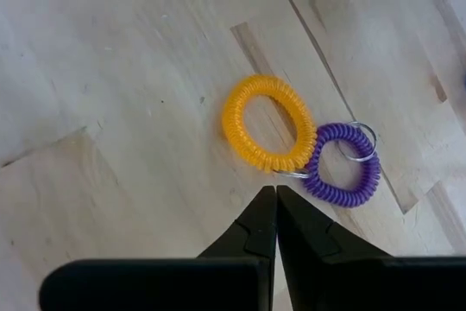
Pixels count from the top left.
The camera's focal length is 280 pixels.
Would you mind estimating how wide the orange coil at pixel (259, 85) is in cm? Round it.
Probably around 5 centimetres.
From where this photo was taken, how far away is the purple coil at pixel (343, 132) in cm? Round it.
I'd estimate 17 centimetres.
